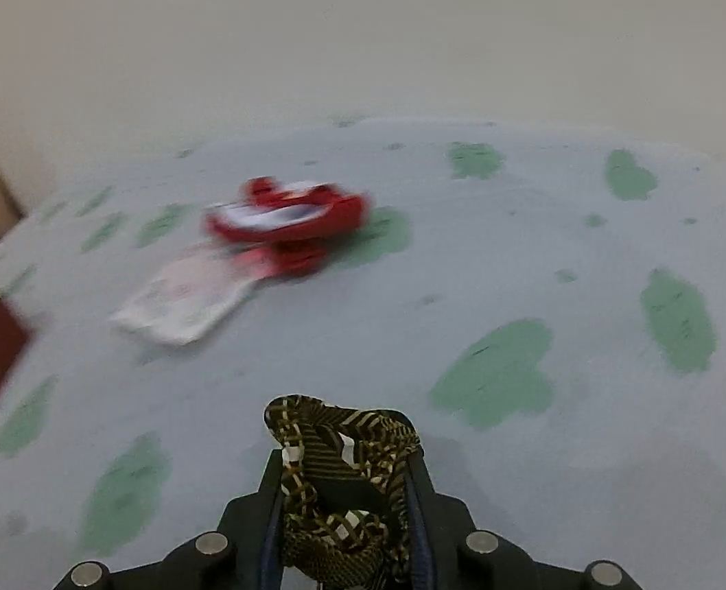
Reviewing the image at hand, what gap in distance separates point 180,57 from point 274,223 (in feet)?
1.10

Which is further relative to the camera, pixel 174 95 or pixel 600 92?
pixel 174 95

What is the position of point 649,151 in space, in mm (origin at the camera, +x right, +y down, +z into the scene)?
(251, -137, 297)

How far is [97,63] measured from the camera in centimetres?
42.2

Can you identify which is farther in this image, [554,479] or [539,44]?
[539,44]

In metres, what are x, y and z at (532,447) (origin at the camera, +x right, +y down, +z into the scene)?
(0.065, 0.056, 0.143)

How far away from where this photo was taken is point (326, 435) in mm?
108

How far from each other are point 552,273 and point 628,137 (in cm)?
21.9

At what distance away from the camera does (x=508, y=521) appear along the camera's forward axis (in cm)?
12.3

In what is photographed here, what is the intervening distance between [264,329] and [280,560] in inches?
5.80

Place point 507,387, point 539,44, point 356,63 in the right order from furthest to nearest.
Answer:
point 356,63, point 539,44, point 507,387

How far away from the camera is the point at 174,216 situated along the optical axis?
1.168 ft

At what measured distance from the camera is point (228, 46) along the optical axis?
1.246 feet

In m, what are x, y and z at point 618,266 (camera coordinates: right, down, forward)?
(0.144, -0.021, 0.208)

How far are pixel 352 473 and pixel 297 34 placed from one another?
40.0cm

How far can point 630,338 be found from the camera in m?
0.17

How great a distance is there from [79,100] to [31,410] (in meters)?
0.49

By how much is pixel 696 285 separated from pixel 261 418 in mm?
245

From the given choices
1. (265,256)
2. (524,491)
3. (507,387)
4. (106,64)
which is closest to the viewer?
(524,491)

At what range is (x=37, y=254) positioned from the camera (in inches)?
16.01

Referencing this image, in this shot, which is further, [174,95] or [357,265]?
[174,95]

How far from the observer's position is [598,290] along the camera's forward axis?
197 millimetres

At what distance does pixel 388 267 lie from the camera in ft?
0.78
